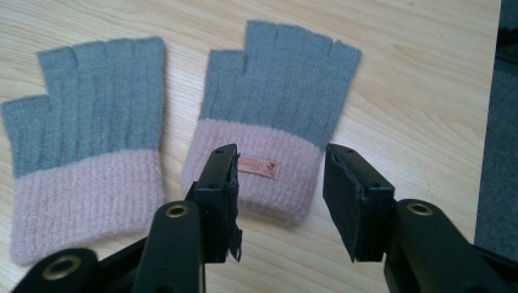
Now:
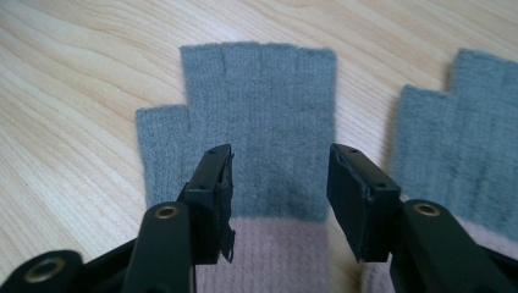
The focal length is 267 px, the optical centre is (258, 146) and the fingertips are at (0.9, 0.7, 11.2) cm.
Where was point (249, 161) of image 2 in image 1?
[94, 120]
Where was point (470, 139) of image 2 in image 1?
[255, 76]
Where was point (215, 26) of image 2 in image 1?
[69, 35]
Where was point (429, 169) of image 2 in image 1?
[228, 99]
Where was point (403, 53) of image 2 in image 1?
[216, 31]
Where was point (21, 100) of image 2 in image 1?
out of view
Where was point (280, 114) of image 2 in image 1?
[120, 86]
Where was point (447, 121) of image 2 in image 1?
[239, 67]
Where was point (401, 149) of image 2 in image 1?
[208, 92]
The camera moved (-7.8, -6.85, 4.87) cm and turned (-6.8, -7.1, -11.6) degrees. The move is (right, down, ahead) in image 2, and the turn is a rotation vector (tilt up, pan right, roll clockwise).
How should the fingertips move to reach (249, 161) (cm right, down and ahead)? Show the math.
Match in image 1: (94, 120)
Lens distortion: small
With the camera's turn undone = (94, 120) rotated by (6.8, 7.1, 11.6) degrees = (144, 62)
Disparity in x = 144 - 249 = -105 px
Pixels from centre = 144 - 258 = -114 px
Depth = (focal length * move right - pixels from centre * move ahead) / disparity = (267 * (-7.8) - (-114) * 4.87) / (-105) = (-2082.6 - (-555.18)) / (-105) = -1527.42 / (-105) = 14.5 cm
Right of the camera = (x - centre x) * depth / focal length = (249 - 258) * 14.5 / 267 = -0.5 cm
Down from the camera = (y - centre y) * depth / focal length = (161 - 146) * 14.5 / 267 = 0.8 cm
From the fingertips = (right, down, depth) - fingertips = (-0.5, 0.8, 14.5) - (0.9, 0.7, 11.2) = (-1.4, 0.1, 3.3) cm
Would closing now pinch that exact spot? no
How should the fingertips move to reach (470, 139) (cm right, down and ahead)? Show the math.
Match in image 1: (255, 76)
Lens distortion: small
With the camera's turn undone = (255, 76) rotated by (6.8, 7.1, 11.6) degrees = (307, 44)
Disparity in x = 307 - 470 = -163 px
Pixels from centre = 307 - 258 = 49 px
Depth = (focal length * move right - pixels from centre * move ahead) / disparity = (267 * (-7.8) - 49 * 4.87) / (-163) = (-2082.6 - 238.63) / (-163) = -2321.23 / (-163) = 14.2 cm
Right of the camera = (x - centre x) * depth / focal length = (470 - 258) * 14.2 / 267 = 11.3 cm
Down from the camera = (y - centre y) * depth / focal length = (139 - 146) * 14.2 / 267 = -0.4 cm
From the fingertips = (right, down, depth) - fingertips = (11.3, -0.4, 14.2) - (0.9, 0.7, 11.2) = (10.4, -1.1, 3.0) cm
Would closing now pinch that exact spot? no
